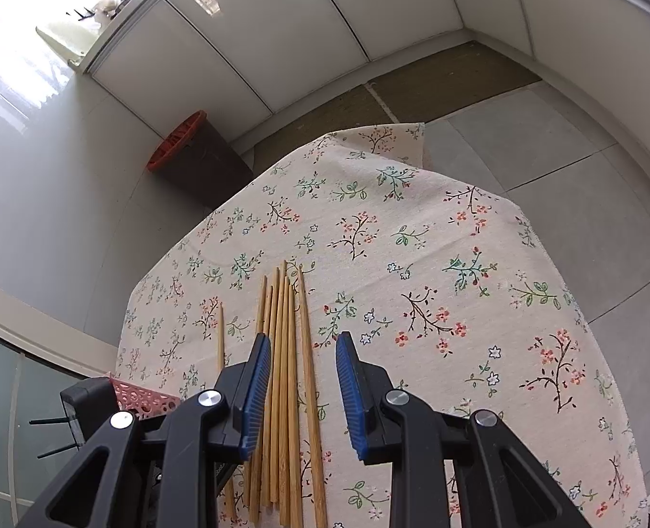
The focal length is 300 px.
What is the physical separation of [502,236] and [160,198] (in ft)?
3.201

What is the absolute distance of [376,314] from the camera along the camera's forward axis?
0.236 m

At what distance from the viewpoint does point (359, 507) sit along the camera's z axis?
15.9cm

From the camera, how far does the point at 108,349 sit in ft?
1.438

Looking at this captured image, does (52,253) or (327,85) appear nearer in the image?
(52,253)

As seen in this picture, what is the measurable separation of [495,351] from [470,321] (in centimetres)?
3.0

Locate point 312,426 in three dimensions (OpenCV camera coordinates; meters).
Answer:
(-0.008, 0.128, 0.208)

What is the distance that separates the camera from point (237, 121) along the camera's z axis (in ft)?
3.214

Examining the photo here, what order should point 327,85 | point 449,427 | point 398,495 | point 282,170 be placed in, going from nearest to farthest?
point 398,495 → point 449,427 → point 282,170 → point 327,85

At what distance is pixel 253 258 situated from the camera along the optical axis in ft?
1.118

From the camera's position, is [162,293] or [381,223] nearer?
[381,223]

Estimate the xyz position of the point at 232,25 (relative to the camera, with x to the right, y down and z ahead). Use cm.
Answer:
(-27.0, -75.6, 67.0)

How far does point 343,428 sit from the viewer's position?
0.200 metres

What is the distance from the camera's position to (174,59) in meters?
0.716

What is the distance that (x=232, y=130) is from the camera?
100.7 centimetres

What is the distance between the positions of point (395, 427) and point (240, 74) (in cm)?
106.5

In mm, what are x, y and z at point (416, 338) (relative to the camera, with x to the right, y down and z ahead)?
(69, 55, 209)

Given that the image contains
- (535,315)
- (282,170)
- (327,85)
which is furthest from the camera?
(327,85)

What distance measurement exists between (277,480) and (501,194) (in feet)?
1.940

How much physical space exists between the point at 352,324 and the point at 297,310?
6.1 cm

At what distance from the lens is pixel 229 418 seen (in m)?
0.069

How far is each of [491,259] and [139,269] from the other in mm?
812

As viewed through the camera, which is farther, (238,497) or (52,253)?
(52,253)
